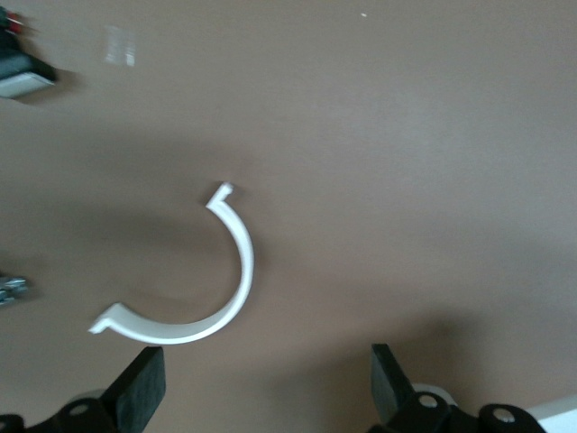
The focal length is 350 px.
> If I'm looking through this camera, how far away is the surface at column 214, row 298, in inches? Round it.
I'd estimate 14 inches.
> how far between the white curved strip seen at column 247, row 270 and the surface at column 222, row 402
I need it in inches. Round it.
It's about 7 inches.
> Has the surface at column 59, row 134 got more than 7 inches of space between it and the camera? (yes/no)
yes
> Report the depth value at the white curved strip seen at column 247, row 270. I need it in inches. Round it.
The white curved strip seen at column 247, row 270 sits about 13 inches away.
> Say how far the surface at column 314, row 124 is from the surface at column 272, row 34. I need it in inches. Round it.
Looks like 3 inches.
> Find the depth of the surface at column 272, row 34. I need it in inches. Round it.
Estimated at 12 inches.
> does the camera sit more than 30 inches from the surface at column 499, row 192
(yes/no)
no
